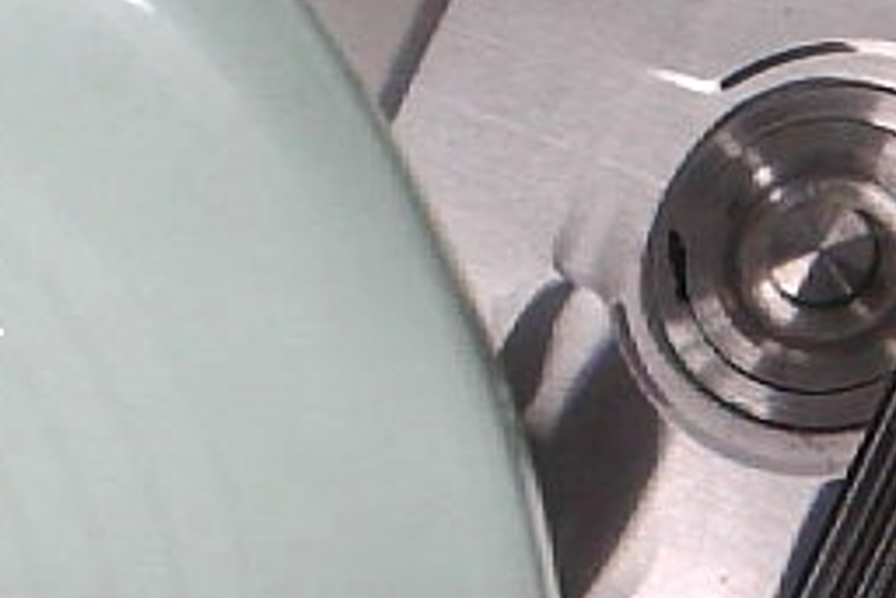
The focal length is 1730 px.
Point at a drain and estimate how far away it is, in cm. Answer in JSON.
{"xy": [799, 236], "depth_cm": 51.6}
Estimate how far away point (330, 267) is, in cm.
14.0
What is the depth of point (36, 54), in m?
0.149
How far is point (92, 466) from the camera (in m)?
0.151
